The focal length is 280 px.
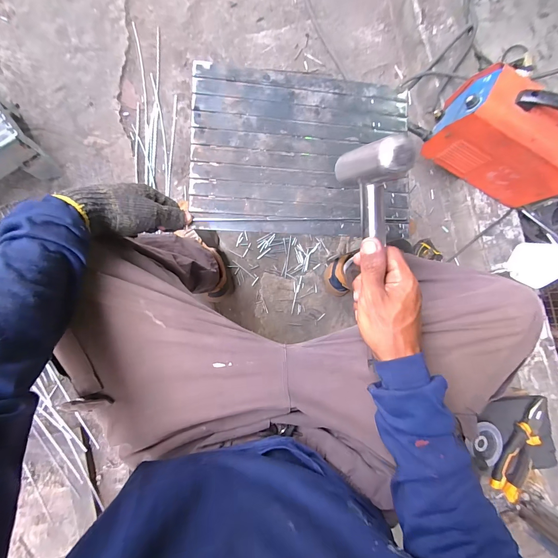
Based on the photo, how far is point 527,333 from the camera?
0.360 meters

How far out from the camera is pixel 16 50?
2.524 feet

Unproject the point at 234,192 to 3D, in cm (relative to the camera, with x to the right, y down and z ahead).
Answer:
(-6.6, -12.9, 42.1)

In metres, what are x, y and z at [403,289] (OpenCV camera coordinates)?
(0.125, 0.011, 0.284)

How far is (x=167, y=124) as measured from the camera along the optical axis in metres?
0.804

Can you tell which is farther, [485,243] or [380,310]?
[485,243]

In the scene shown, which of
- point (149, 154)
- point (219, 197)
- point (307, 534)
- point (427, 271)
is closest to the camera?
point (307, 534)

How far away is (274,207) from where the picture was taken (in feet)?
1.410

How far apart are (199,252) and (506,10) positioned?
1775mm

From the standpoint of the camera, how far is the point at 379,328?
0.938ft

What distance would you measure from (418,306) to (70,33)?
1.131 m

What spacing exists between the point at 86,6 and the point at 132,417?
1104 mm

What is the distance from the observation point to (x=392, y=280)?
11.67 inches

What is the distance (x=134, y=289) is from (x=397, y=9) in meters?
1.134

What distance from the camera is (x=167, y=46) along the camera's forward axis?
811 mm

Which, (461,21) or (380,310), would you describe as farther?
(461,21)

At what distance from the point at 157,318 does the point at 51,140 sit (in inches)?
30.20

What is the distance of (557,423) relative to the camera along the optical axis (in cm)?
81.9

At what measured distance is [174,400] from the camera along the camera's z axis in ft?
1.072

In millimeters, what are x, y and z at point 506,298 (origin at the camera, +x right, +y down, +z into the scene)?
(305, 26, 377)

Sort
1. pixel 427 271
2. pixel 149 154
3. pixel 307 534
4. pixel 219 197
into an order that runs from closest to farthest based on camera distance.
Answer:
pixel 307 534, pixel 219 197, pixel 427 271, pixel 149 154

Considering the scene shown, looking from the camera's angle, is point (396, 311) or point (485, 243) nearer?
point (396, 311)

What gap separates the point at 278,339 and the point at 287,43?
885 millimetres
